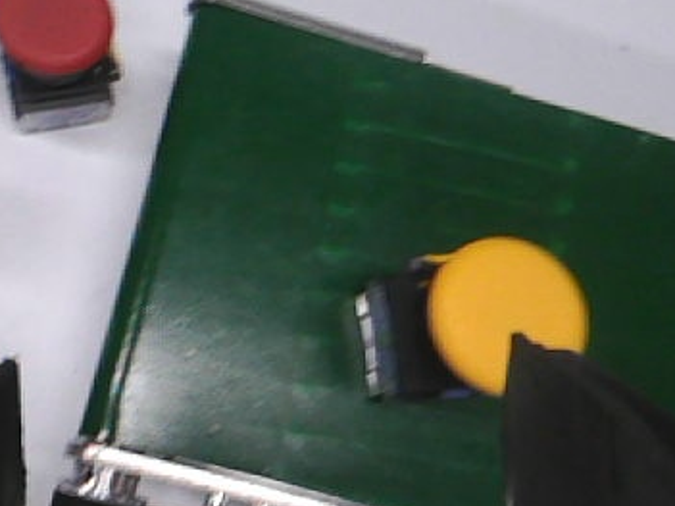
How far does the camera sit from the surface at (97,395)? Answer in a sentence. The distance from the camera to the surface at (97,395) is 27.7 cm.
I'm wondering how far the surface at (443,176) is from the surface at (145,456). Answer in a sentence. The actual distance between the surface at (145,456) and the surface at (443,176) is close to 13.1 cm.
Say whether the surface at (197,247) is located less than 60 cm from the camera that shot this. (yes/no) Yes
